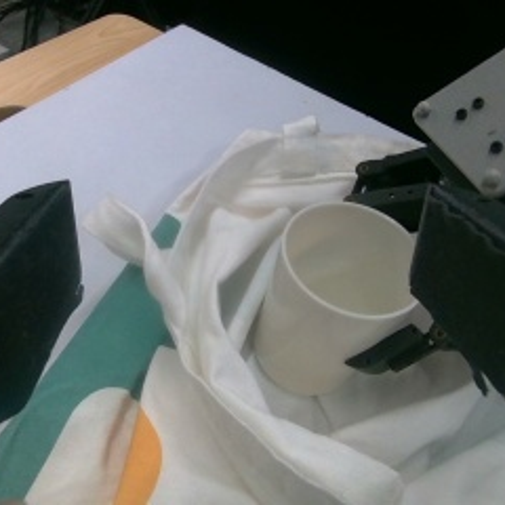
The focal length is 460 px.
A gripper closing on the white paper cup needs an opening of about 6.7 cm.
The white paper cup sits 21.3 cm from the camera.
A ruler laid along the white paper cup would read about 11.3 cm.
